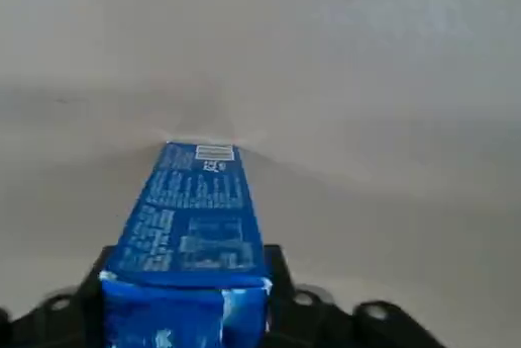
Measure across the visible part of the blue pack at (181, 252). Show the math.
Real span ≈ 5.0 cm
Opposite edges: (112, 252), (263, 252)
Span in the image = 263 − 112 = 151 px
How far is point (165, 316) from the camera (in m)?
0.113
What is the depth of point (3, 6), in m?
0.272
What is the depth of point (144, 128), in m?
0.285
